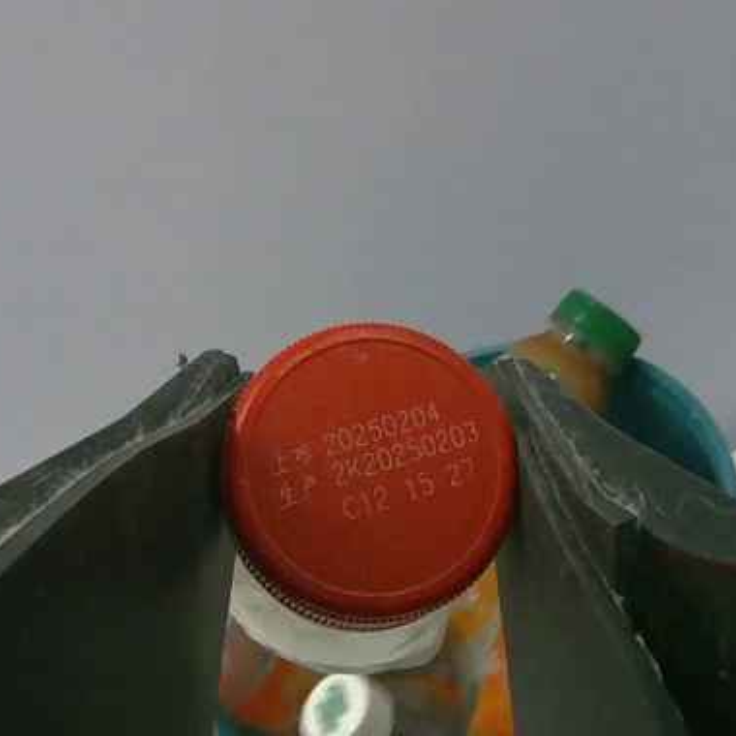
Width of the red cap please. Width-wise, the red cap comes in at 3.7 cm.
